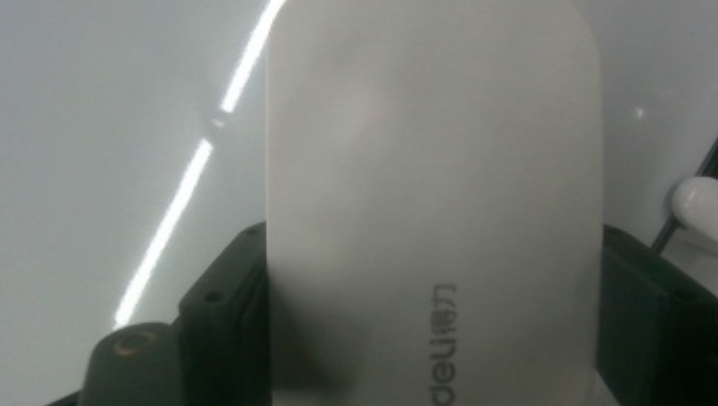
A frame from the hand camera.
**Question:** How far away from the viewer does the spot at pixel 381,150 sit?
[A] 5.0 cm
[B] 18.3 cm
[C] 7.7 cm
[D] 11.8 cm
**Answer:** C

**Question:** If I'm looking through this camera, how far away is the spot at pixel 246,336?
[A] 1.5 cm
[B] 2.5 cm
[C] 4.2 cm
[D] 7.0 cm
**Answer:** D

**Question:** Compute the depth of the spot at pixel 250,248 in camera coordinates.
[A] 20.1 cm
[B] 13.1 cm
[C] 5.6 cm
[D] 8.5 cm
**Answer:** D

